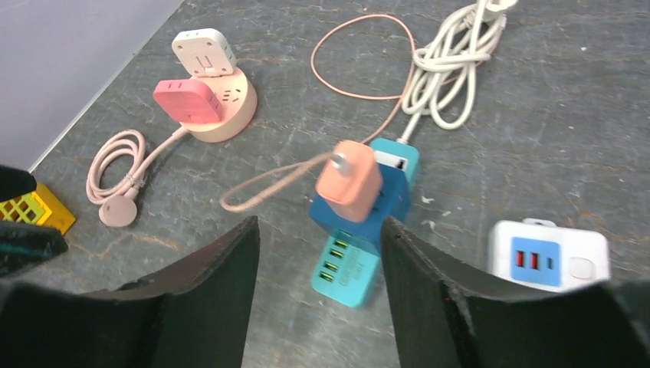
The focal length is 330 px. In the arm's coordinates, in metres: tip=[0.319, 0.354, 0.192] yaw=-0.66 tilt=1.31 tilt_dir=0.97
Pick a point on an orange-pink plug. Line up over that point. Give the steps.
Orange-pink plug: pixel (348, 185)
Going straight down, the gripper lands at: (360, 274)
Offset right in the image ≈ 0.007 m (as if seen from straight overhead; perspective puts the point's pixel left of the landing spot)
Offset up in the image ≈ 0.037 m
Image right, in the arm's axes = (cos(yaw), sin(yaw)) = (cos(-0.66), sin(-0.66)) = (0.790, -0.613)
Image up, in the arm's axes = (-sin(yaw), cos(yaw)) = (0.613, 0.790)
Move = offset right × image right + offset up × image up = 0.007 × (0.790, -0.613) + 0.037 × (0.613, 0.790) = (0.028, 0.025) m
Target = tip + move = (0.319, 0.354) + (0.028, 0.025) = (0.347, 0.379) m
Length of the move = √(0.028² + 0.025²) = 0.038 m
Already lined up (within 0.02 m)? 0.038 ≥ 0.02, so no
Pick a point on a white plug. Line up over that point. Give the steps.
White plug: pixel (199, 45)
Going straight down, the gripper lands at: (360, 274)
Offset right in the image ≈ -0.166 m
Offset up in the image ≈ 0.252 m
Image right, in the arm's axes = (cos(yaw), sin(yaw)) = (cos(-0.66), sin(-0.66)) = (0.790, -0.613)
Image up, in the arm's axes = (-sin(yaw), cos(yaw)) = (0.613, 0.790)
Move = offset right × image right + offset up × image up = -0.166 × (0.790, -0.613) + 0.252 × (0.613, 0.790) = (0.023, 0.301) m
Target = tip + move = (0.319, 0.354) + (0.023, 0.301) = (0.342, 0.655) m
Length of the move = √(0.023² + 0.301²) = 0.302 m
Already lined up (within 0.02 m)? 0.302 ≥ 0.02, so no
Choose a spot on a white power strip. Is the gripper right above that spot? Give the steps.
White power strip: pixel (547, 257)
Going straight down, the gripper lands at: (360, 274)
Offset right in the image ≈ 0.147 m
Offset up in the image ≈ 0.006 m
Image right, in the arm's axes = (cos(yaw), sin(yaw)) = (cos(-0.66), sin(-0.66)) = (0.790, -0.613)
Image up, in the arm's axes = (-sin(yaw), cos(yaw)) = (0.613, 0.790)
Move = offset right × image right + offset up × image up = 0.147 × (0.790, -0.613) + 0.006 × (0.613, 0.790) = (0.120, -0.085) m
Target = tip + move = (0.319, 0.354) + (0.120, -0.085) = (0.439, 0.269) m
Length of the move = √(0.120² + (-0.085)²) = 0.147 m
Lined up (within 0.02 m)? 0.147 ≥ 0.02, so no
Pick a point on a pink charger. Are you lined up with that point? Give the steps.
Pink charger: pixel (183, 96)
Going straight down, the gripper lands at: (360, 274)
Offset right in the image ≈ -0.172 m
Offset up in the image ≈ 0.181 m
Image right, in the arm's axes = (cos(yaw), sin(yaw)) = (cos(-0.66), sin(-0.66)) = (0.790, -0.613)
Image up, in the arm's axes = (-sin(yaw), cos(yaw)) = (0.613, 0.790)
Move = offset right × image right + offset up × image up = -0.172 × (0.790, -0.613) + 0.181 × (0.613, 0.790) = (-0.025, 0.248) m
Target = tip + move = (0.319, 0.354) + (-0.025, 0.248) = (0.294, 0.602) m
Length of the move = √((-0.025)² + 0.248²) = 0.249 m
Lined up (within 0.02 m)? 0.249 ≥ 0.02, so no
